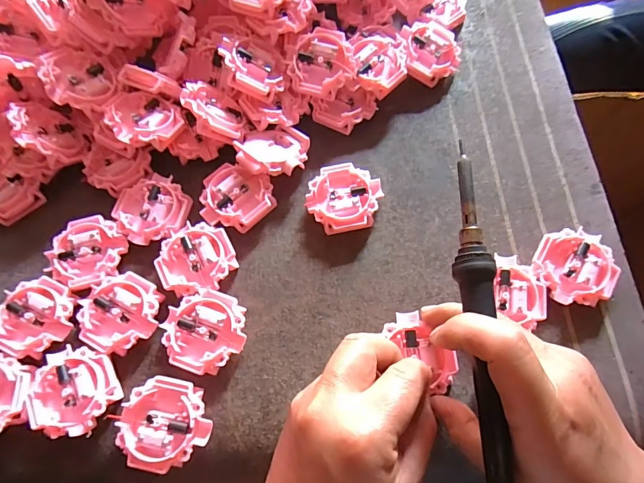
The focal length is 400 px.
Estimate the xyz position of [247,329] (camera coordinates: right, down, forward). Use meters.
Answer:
(-0.050, 0.061, 0.273)

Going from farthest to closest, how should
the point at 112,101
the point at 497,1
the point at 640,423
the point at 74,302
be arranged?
the point at 497,1, the point at 112,101, the point at 74,302, the point at 640,423

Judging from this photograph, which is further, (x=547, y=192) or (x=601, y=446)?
(x=547, y=192)

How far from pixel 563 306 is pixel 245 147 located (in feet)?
0.83

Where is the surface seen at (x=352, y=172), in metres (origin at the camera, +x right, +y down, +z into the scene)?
(0.023, -0.052, 0.302)

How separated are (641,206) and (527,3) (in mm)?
550

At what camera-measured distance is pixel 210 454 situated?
24.7cm

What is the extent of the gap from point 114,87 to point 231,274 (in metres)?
0.18

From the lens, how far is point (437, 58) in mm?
340

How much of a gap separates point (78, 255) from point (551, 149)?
1.199 ft

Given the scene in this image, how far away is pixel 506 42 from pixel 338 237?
0.794 ft

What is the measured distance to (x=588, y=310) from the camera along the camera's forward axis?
254 millimetres

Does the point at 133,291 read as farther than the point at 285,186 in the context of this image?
No

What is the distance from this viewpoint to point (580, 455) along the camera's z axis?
164 millimetres

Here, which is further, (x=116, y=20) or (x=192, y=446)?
(x=116, y=20)

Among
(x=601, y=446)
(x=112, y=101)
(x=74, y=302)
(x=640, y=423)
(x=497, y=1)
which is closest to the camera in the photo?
(x=601, y=446)

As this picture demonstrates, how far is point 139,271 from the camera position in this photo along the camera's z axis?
30.6 centimetres

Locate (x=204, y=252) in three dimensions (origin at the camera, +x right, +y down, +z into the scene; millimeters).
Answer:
(-82, 9, 285)

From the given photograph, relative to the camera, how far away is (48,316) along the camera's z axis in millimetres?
280

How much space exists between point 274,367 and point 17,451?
0.548ft

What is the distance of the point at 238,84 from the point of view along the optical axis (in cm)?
31.4

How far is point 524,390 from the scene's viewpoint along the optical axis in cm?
16.7

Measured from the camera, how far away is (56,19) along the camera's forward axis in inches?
12.76
